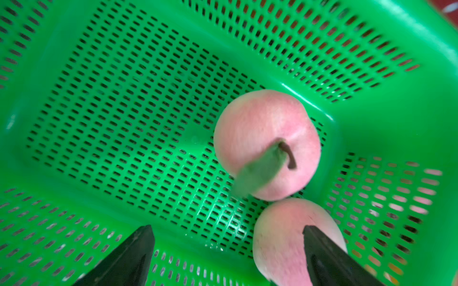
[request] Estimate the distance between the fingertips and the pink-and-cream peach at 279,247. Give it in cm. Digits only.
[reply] 5.3
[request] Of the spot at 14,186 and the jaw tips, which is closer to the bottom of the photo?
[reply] the jaw tips
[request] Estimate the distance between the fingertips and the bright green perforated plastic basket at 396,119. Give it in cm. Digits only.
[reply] 17.2
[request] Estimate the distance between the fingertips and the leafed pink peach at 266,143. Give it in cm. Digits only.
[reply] 5.7
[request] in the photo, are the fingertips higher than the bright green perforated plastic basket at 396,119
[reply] no
